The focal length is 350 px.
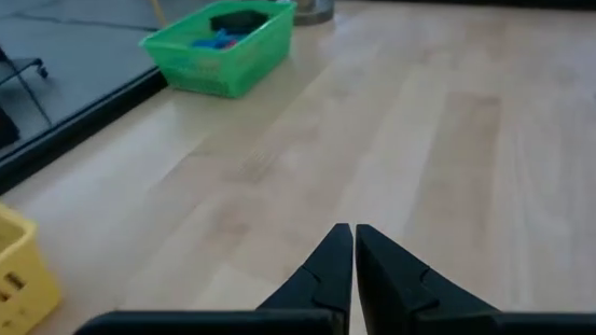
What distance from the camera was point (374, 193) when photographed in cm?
23.9

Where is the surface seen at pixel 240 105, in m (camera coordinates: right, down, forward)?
(-0.056, -0.062, 0.353)

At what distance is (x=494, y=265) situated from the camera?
185mm

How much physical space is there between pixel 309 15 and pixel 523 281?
447 mm

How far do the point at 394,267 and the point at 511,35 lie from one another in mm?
467

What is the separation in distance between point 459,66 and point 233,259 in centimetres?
31.8

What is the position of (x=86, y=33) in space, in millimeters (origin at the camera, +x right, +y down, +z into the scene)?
(-1912, -1211, 3282)

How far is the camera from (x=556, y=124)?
276 millimetres

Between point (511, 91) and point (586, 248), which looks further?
point (511, 91)

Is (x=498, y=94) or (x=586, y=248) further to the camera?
(x=498, y=94)

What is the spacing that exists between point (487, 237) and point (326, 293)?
0.573 ft

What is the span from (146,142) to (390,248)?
28.4cm

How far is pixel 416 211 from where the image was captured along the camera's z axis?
8.72 inches

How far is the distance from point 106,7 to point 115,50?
146.1 cm

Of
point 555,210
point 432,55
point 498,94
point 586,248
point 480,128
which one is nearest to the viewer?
point 586,248

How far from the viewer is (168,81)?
388mm

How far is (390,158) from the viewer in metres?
0.265

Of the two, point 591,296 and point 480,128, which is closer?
point 591,296

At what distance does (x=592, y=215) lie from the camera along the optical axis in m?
0.202

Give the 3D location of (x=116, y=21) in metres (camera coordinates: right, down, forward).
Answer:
(-1.761, -1.428, 3.516)

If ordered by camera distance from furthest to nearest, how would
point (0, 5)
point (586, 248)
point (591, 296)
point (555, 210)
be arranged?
point (0, 5) → point (555, 210) → point (586, 248) → point (591, 296)

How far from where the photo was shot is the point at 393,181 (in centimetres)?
24.6

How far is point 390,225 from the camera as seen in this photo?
0.215 m
